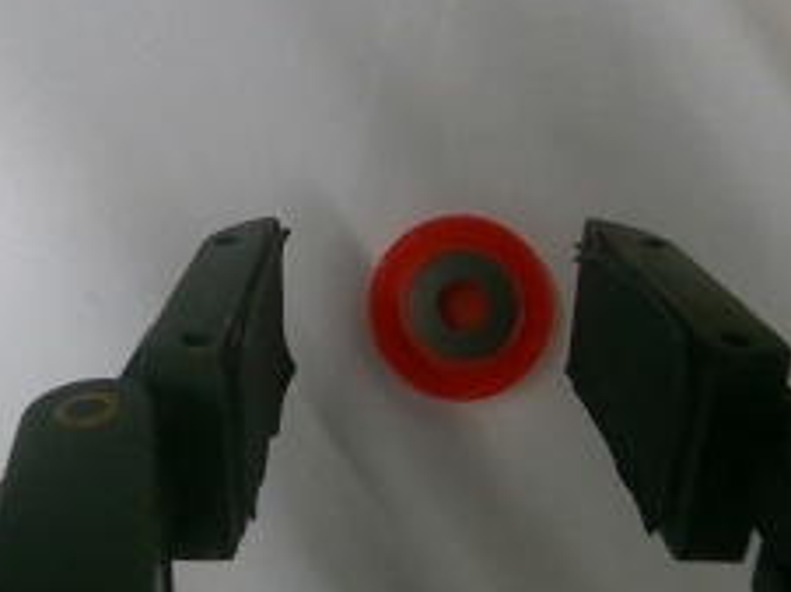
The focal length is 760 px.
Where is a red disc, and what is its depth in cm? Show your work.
Pixel: (460, 376)
Endpoints: (396, 244), (525, 373)
Apparent size = √((525 − 396)² + (373 − 244)²) = 182 px
True size ≈ 2.9 cm
Depth = focal length × true size / apparent size = 760 × 2.9 / 182 = 12.1 cm
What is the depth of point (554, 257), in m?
0.131
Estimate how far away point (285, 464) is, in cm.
12.5
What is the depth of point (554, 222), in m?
0.131
